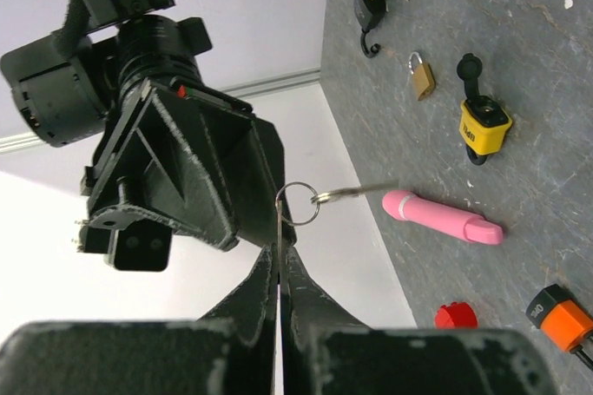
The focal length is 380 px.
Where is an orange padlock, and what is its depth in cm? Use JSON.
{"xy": [555, 312], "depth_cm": 31.3}
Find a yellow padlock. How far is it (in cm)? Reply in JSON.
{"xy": [486, 121], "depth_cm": 33.3}
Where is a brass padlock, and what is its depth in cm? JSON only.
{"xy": [424, 82], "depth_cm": 44.2}
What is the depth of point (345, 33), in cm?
68.6
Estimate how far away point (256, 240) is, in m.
0.177
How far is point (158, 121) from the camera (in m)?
0.181
